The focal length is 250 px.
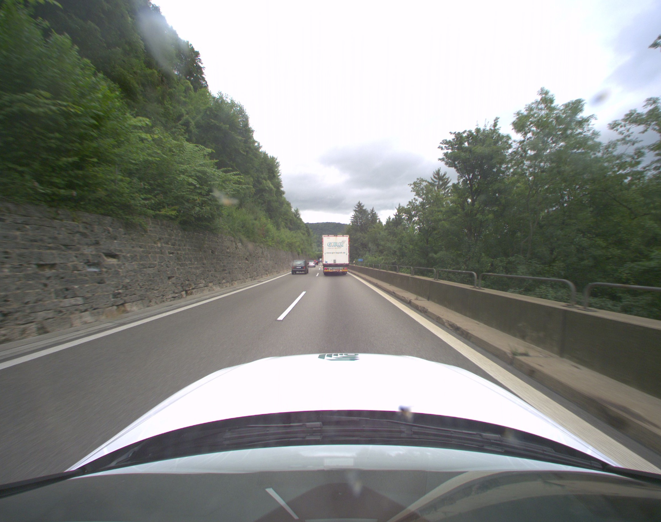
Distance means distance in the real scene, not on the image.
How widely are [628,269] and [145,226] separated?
15.1 m

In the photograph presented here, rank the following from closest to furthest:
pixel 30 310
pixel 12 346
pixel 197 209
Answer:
pixel 12 346 < pixel 30 310 < pixel 197 209

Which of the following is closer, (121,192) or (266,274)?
(121,192)

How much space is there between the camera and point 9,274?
4.84m

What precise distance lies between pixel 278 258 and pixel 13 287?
85.2 ft

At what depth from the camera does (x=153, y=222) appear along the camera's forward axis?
9.22m

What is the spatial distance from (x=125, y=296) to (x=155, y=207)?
4.12 metres

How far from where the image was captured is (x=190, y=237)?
11.7 m

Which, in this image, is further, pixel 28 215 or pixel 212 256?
pixel 212 256

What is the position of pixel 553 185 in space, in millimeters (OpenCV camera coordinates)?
(12329, -4119, 13945)

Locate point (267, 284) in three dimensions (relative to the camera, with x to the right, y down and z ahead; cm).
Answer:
(-436, 162, 1604)

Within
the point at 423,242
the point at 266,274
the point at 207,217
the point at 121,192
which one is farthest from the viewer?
the point at 266,274

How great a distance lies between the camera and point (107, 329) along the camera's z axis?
221 inches

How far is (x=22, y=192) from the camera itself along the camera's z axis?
5328 millimetres

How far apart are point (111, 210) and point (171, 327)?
4817mm

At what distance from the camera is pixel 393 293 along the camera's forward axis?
425 inches

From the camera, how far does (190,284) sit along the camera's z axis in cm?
1069

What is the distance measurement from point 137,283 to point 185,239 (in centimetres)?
373

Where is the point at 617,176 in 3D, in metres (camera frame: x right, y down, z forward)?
(14.13, -4.11, 12.38)

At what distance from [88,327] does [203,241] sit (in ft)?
24.6

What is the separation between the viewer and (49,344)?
4.66m

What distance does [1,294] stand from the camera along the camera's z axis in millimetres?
4657

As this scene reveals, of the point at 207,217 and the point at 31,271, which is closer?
the point at 31,271
